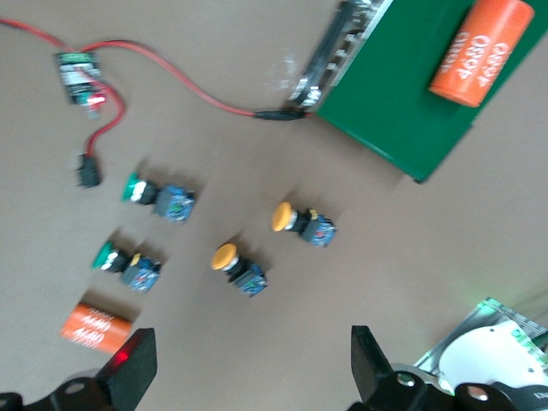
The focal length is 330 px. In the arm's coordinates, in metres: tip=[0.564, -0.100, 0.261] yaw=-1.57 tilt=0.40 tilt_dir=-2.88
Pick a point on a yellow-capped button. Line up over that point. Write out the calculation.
Yellow-capped button: at (225, 253)
Where the gripper would land: (242, 159)
Offset right in the image ≈ -0.031 m
Offset up in the image ≈ -0.121 m
Image right, in the arm's axes = (cos(yaw), sin(yaw)) = (cos(-1.57), sin(-1.57)) = (0.001, -1.000)
Image up, in the arm's axes = (-sin(yaw), cos(yaw)) = (1.000, 0.001)
Move = offset right × image right + offset up × image up = -0.031 × (0.001, -1.000) + (-0.121) × (1.000, 0.001) = (-0.121, 0.031) m
Target = tip + move = (0.564, -0.100) + (-0.121, 0.031) = (0.443, -0.069) m
Length of the move = √((-0.121)² + 0.031²) = 0.125 m
Lined up to begin with (within 0.02 m)? 0.125 ≥ 0.02, so no
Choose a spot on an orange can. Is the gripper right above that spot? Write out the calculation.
Orange can: at (490, 33)
Where the gripper would land: (242, 159)
Offset right in the image ≈ 0.217 m
Offset up in the image ≈ 0.133 m
Image right, in the arm's axes = (cos(yaw), sin(yaw)) = (cos(-1.57), sin(-1.57)) = (0.001, -1.000)
Image up, in the arm's axes = (-sin(yaw), cos(yaw)) = (1.000, 0.001)
Move = offset right × image right + offset up × image up = 0.217 × (0.001, -1.000) + 0.133 × (1.000, 0.001) = (0.133, -0.217) m
Target = tip + move = (0.564, -0.100) + (0.133, -0.217) = (0.697, -0.317) m
Length of the move = √(0.133² + (-0.217)²) = 0.255 m
Lined up (within 0.02 m)? 0.255 ≥ 0.02, so no
